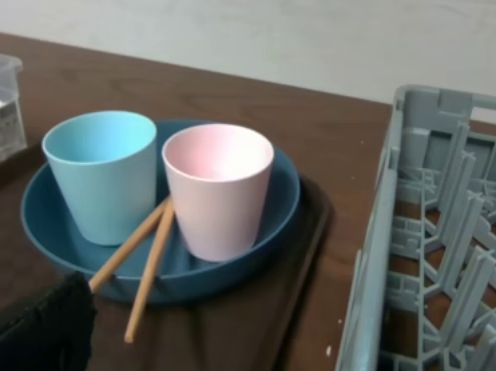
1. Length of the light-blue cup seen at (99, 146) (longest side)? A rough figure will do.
10cm
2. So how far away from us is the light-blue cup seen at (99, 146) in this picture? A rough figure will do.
33cm
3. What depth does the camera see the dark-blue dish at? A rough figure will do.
27cm
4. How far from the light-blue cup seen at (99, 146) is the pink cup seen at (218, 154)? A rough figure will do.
9cm
